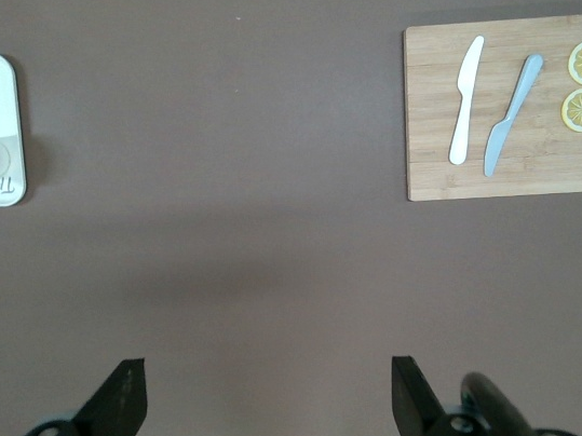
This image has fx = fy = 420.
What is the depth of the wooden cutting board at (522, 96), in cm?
57.2
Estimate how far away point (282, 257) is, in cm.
62.7
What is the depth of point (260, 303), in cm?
63.8
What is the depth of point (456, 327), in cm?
63.4
